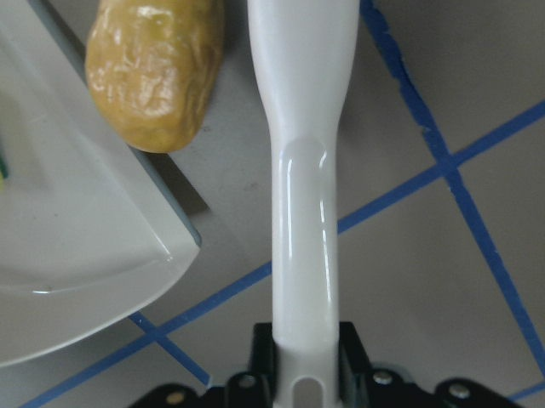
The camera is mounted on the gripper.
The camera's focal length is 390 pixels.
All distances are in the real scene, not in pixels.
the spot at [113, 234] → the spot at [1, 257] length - 3.2 inches
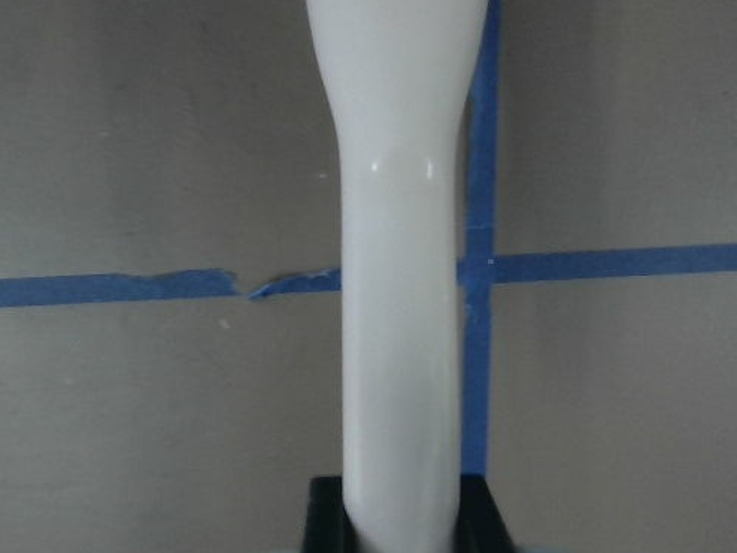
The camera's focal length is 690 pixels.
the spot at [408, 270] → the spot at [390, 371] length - 0.8 inches
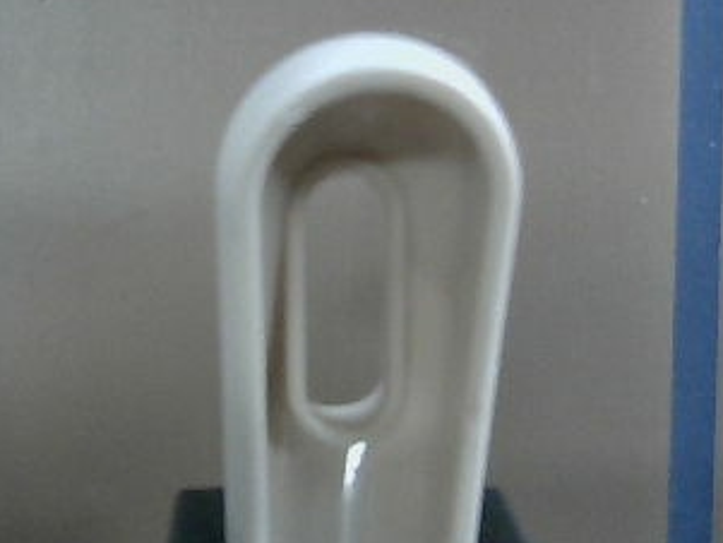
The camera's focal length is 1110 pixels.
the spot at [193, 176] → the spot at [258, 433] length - 4.0 inches
